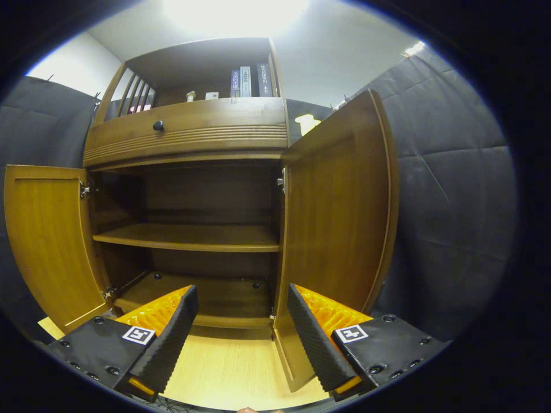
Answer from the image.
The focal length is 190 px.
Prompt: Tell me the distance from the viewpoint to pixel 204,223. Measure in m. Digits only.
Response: 0.604

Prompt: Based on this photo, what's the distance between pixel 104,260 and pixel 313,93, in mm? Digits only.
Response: 1825

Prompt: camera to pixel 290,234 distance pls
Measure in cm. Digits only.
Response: 33.5

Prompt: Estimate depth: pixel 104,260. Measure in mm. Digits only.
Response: 374

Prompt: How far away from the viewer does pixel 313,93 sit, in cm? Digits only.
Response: 128.1

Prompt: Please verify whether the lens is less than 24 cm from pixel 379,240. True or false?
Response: true

